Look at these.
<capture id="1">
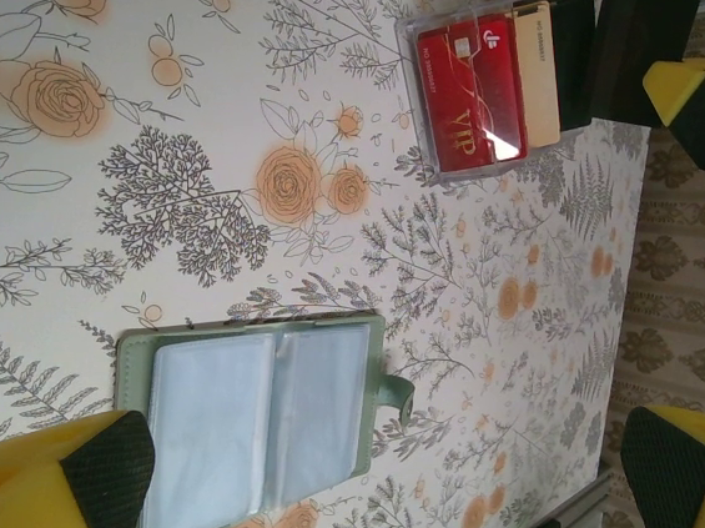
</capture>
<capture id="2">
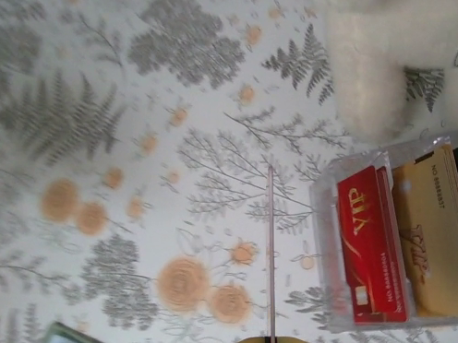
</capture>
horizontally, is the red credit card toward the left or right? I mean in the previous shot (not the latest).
Right.

